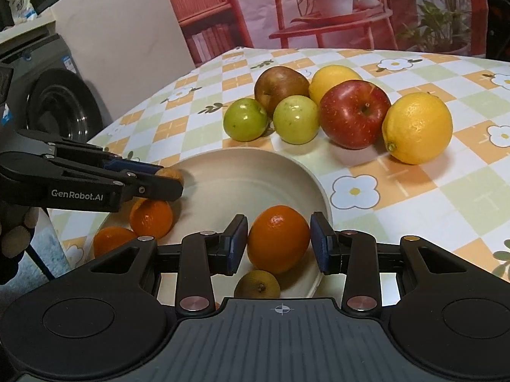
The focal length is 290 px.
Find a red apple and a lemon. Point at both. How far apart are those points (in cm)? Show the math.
Red apple: at (354, 108), depth ≈ 22.9 cm
Lemon: at (417, 125), depth ≈ 19.0 cm
Gap in the image plane ≈ 4.3 cm
Depth gap = 22.9 - 19.0 = 3.9 cm
Straight-line distance = √(gap in the image plane² + depth gap²) = √(4.3² + 3.9²) = 5.8 cm
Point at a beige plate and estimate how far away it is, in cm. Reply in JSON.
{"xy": [239, 180], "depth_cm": 24.9}
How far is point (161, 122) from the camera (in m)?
0.434
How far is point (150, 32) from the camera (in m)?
1.111
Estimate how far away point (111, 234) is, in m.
0.156
